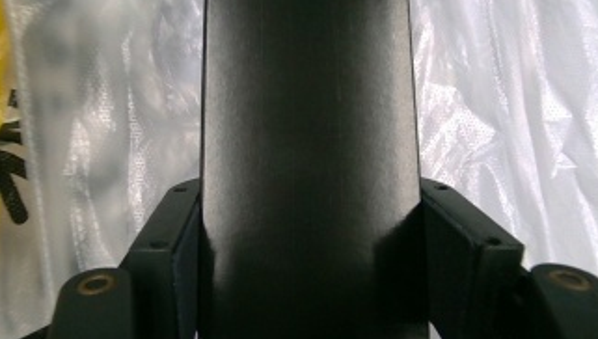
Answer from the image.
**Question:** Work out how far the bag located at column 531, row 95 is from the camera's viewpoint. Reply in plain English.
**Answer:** Relative to the camera, the bag located at column 531, row 95 sits at a depth of 0.16 meters.

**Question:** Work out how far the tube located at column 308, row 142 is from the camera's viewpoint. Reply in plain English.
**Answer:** Relative to the camera, the tube located at column 308, row 142 sits at a depth of 0.09 meters.

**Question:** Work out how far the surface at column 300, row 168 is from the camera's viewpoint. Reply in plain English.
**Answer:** Relative to the camera, the surface at column 300, row 168 sits at a depth of 0.08 meters.

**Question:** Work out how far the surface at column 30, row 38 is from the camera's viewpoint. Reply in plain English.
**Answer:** Relative to the camera, the surface at column 30, row 38 sits at a depth of 0.13 meters.

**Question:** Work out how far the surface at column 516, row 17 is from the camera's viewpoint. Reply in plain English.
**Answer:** Relative to the camera, the surface at column 516, row 17 sits at a depth of 0.16 meters.

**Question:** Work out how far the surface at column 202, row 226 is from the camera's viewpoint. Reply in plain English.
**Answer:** Relative to the camera, the surface at column 202, row 226 sits at a depth of 0.08 meters.

